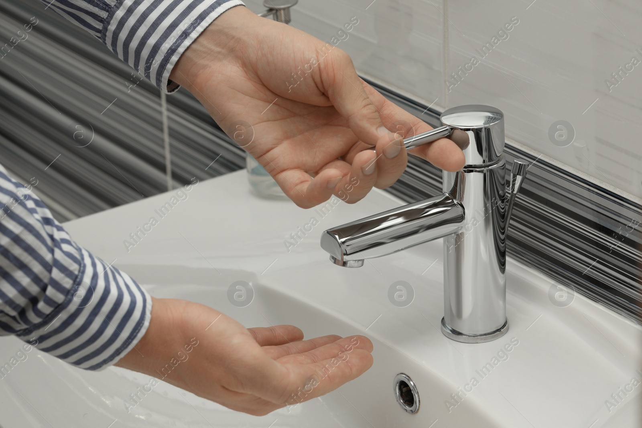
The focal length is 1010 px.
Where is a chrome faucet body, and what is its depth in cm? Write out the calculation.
Location: (452, 222)
Opposite edges: (444, 334), (473, 105)
Apparent size = √((473 - 444)² + (334 - 105)²) = 231 px
Real size ≈ 15.0 cm
Distance from the camera = focal length · real size / apparent size = 1010 · 15.0 / 231 = 65.6 cm
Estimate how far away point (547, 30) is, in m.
0.657
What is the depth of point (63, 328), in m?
0.573
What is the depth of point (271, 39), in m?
0.721
